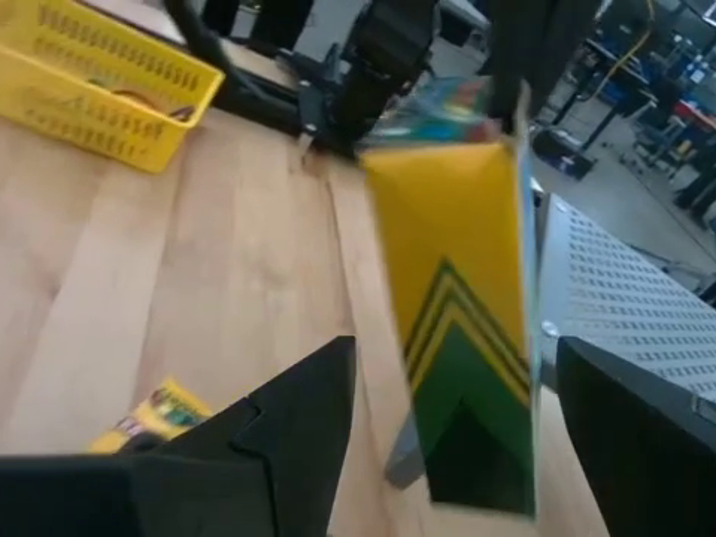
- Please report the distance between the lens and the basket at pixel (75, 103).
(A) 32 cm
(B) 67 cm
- (A) 32 cm
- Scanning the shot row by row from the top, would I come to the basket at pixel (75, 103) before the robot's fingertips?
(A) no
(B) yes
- (B) yes
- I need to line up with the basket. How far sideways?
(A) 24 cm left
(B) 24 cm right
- (A) 24 cm left
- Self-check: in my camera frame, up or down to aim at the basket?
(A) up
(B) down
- (A) up
